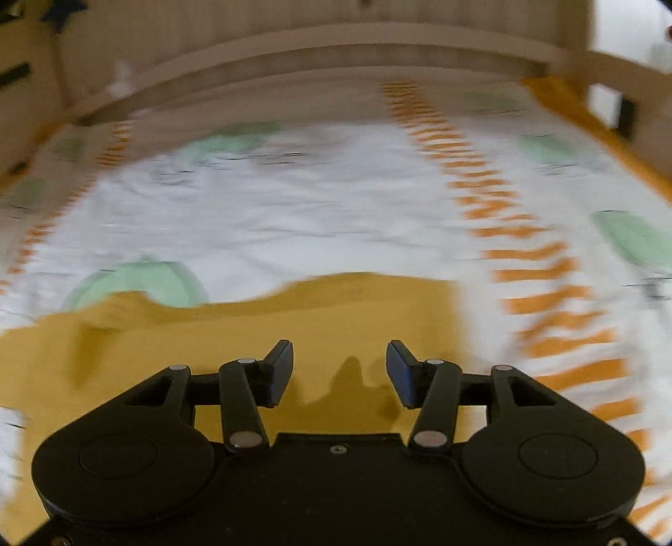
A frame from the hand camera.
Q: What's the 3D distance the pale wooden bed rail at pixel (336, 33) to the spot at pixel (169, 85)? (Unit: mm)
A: 532 millimetres
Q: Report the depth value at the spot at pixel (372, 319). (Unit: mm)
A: 214 millimetres
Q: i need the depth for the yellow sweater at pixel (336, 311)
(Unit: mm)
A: 224 millimetres
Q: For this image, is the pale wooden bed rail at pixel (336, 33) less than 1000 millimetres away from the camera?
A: Yes
